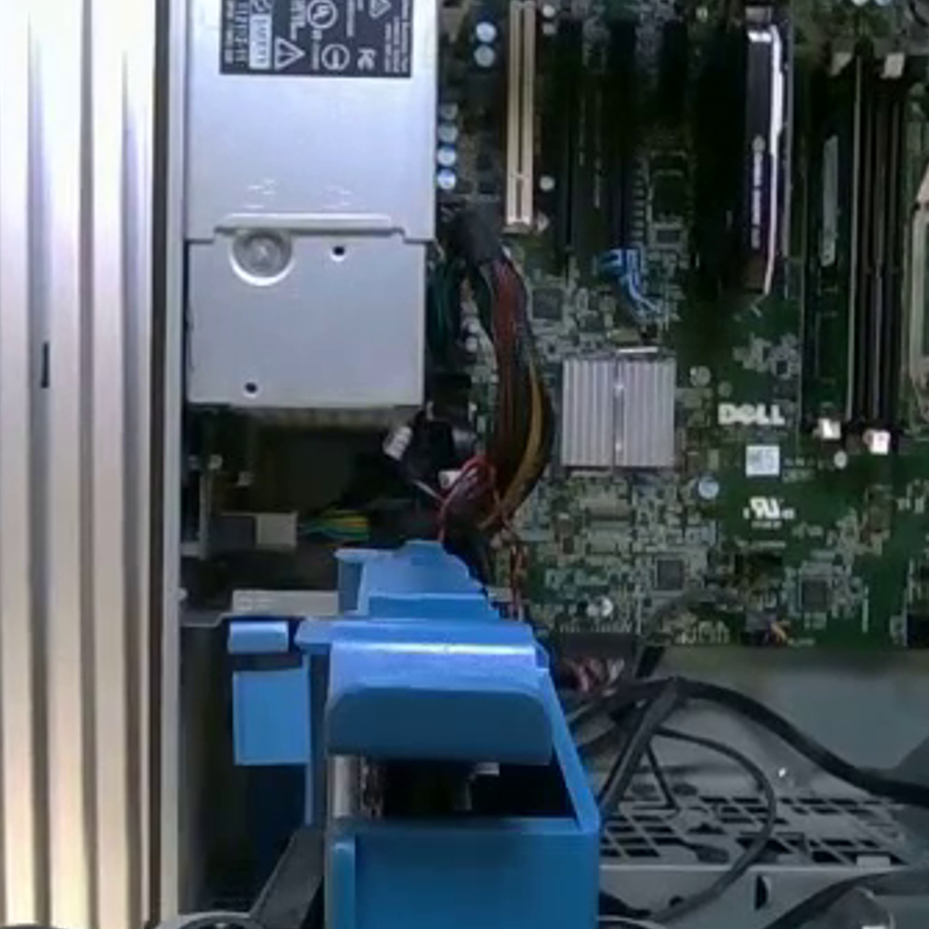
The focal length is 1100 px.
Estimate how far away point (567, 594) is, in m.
0.436
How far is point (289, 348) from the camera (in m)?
0.288
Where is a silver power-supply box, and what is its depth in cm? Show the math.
Location: (311, 42)
Opposite edges: (187, 135), (433, 135)
Size in pixels = 433 - 187 = 246 px
True size: about 6.4 cm
Distance = focal length * true size / size in pixels = 1100 * 6.4 / 246 = 28.6 cm
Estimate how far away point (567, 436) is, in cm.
42.8
